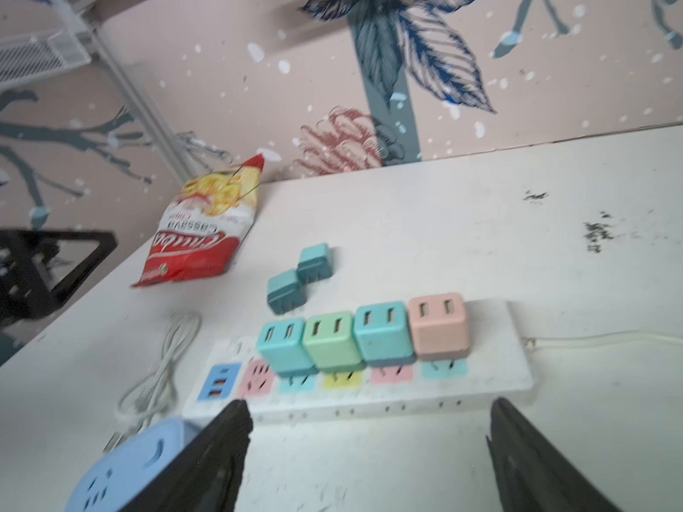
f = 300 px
Prompt: If the long power strip at 497,373 were pushed to the right in the image, would it end up nearer the photo's centre?
Response: no

Prompt: Cutting a strip off one side of this photo to lose the pink socket at 259,377 but keep the long power strip at 497,373, which side should I cut, left or right?
Response: left

